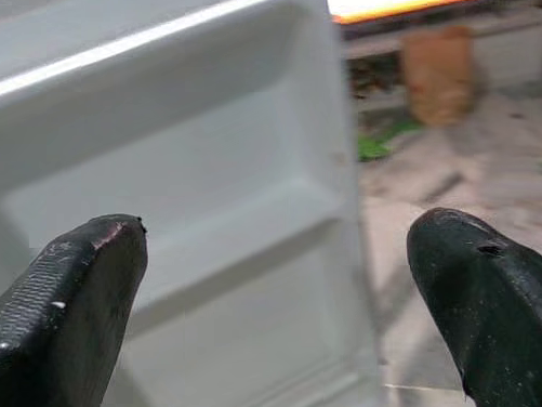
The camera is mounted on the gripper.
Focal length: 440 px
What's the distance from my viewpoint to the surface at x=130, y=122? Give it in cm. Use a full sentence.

Relative to the camera, the surface at x=130, y=122 sits at a depth of 37.0cm.

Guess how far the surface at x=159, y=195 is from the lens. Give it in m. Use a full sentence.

The distance from the camera to the surface at x=159, y=195 is 0.414m.

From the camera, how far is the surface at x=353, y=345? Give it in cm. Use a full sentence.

The surface at x=353, y=345 lies at roughly 58.1cm from the camera.

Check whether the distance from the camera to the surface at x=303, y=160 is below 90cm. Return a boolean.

true

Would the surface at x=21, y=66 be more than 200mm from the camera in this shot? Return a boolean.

true

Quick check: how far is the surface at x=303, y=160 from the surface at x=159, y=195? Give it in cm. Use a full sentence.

The distance separating the surface at x=303, y=160 and the surface at x=159, y=195 is roughly 14.9cm.

